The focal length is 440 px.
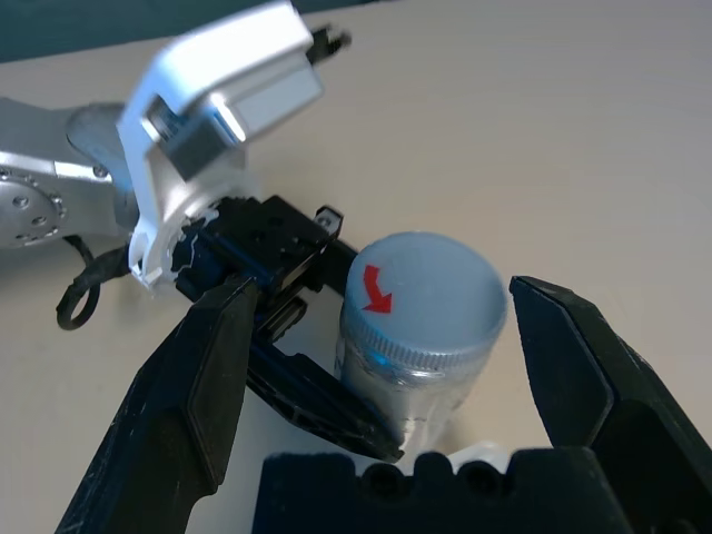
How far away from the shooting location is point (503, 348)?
0.294 metres

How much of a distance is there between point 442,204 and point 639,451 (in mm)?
285

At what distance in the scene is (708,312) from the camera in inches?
11.48

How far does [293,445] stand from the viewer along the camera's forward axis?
9.70 inches

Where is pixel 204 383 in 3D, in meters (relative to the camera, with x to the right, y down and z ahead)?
(-0.028, 0.022, 0.083)

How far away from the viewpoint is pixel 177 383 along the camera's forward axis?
0.080m

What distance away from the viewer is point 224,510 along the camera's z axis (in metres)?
0.223

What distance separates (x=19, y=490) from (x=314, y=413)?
0.188m

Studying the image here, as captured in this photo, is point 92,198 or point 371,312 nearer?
point 371,312

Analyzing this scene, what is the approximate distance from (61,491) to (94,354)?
0.081 m

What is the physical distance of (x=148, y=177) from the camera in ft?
0.504

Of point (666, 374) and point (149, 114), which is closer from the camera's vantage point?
point (149, 114)

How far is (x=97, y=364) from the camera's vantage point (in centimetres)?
27.2

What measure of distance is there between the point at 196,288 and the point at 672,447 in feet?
0.500

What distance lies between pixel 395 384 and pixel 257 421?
0.153m

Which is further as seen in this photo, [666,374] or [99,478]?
[666,374]

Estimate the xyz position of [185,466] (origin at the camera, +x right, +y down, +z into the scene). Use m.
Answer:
(-0.030, 0.037, 0.080)

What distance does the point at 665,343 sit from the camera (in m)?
0.278

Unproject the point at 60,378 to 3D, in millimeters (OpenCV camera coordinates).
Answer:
(-175, 68, 264)

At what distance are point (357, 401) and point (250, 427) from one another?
0.433ft

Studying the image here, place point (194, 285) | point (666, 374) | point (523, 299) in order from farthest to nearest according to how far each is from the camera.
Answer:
point (666, 374)
point (194, 285)
point (523, 299)

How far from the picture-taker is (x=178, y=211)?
6.66 inches

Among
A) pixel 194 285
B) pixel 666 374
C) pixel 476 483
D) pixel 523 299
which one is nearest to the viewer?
pixel 476 483
